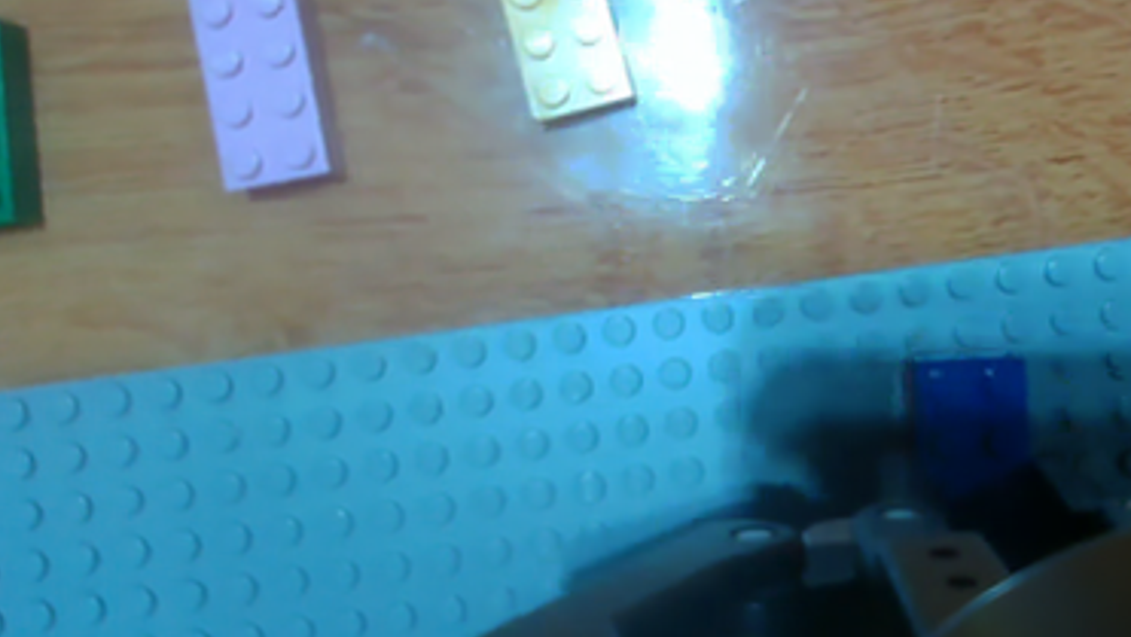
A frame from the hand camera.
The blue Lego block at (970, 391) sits 20.3 cm from the camera.
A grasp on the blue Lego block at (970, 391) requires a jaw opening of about 1.7 cm.
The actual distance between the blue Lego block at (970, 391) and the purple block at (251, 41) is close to 12.3 cm.
